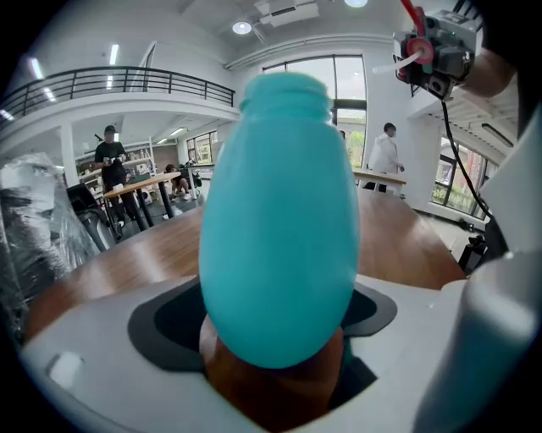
(1) Estimate the distance between the camera and pixel <247, 123>. Use centimetres.
Solution: About 6.0 cm
(2) Out of pixel <167, 206> and the spray bottle seen at <279, 221>, which one is the farther away?
Solution: Pixel <167, 206>
(3) What's farther from the viewpoint: pixel <379, 267> or pixel <173, 145>?
Solution: Pixel <173, 145>
(4) Checking: how far is pixel <218, 132> from my camera right now in centimetres?
Solution: About 479.1 cm
(5) What is the depth value of pixel <213, 110> in centimetres?
Solution: About 325.5 cm
(6) Is it more than 2 cm from the camera to pixel <268, 314>? (Y/N)
Solution: Y
(7) How far apart are the spray bottle seen at <279, 221> and pixel <173, 145> in real space, point to point in centimetres?
Solution: About 742.6 cm
(8) Pixel <218, 132> and pixel <379, 267>: distance in centimetres?
Solution: About 637.2 cm
